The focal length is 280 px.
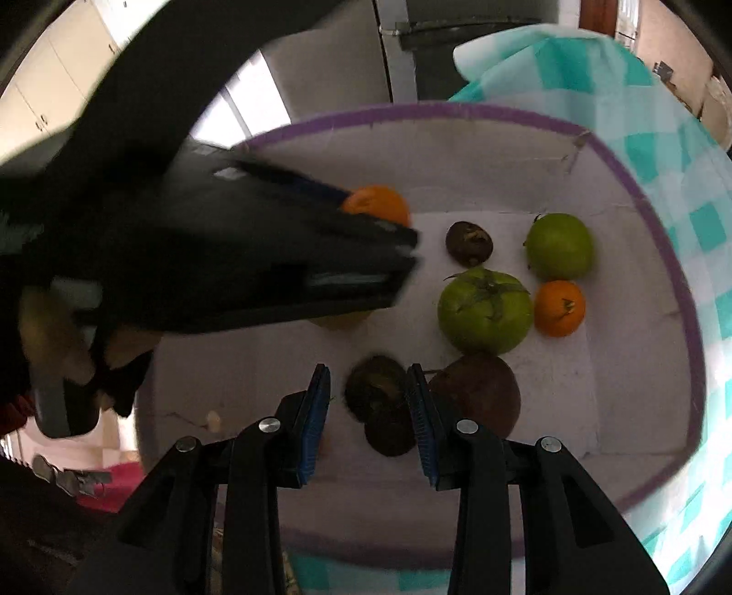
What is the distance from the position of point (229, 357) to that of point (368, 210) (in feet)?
0.502

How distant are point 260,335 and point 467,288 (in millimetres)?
179

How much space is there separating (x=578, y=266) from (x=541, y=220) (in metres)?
0.049

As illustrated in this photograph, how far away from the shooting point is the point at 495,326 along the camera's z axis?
15.9 cm

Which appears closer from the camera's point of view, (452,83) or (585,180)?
(585,180)

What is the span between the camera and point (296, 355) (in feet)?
0.748

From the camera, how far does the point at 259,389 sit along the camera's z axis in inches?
8.73

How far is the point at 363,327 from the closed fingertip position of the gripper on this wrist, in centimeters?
10.0

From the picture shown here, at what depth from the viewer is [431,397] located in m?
0.095

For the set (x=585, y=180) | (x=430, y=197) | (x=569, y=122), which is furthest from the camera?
(x=430, y=197)

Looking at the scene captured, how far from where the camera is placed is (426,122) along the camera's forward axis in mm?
179

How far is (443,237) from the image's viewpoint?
0.249 metres

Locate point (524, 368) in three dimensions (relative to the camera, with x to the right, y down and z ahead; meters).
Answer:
(0.123, 0.050, 0.192)

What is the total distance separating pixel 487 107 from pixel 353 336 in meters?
0.211

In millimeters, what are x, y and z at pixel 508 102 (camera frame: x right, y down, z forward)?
(116, -167, 167)

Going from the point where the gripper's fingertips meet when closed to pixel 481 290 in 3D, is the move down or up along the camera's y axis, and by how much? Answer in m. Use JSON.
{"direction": "up", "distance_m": 0.045}

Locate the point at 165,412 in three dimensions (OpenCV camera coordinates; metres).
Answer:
(-0.119, 0.064, 0.126)

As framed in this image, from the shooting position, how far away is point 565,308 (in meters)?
0.166

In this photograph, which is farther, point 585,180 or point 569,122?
point 585,180

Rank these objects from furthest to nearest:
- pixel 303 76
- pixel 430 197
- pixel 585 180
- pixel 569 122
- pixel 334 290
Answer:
pixel 303 76
pixel 430 197
pixel 585 180
pixel 569 122
pixel 334 290

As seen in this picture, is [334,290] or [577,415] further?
[577,415]

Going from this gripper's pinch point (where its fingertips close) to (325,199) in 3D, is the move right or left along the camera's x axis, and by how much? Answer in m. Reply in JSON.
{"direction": "left", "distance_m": 0.024}

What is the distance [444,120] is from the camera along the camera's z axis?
17.5cm

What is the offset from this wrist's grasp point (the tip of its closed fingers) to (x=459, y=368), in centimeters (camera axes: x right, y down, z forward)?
(5.4, 0.1, 2.9)

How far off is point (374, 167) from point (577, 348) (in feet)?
0.761

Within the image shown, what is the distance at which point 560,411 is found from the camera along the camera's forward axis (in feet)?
0.563

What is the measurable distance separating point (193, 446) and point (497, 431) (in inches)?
5.67
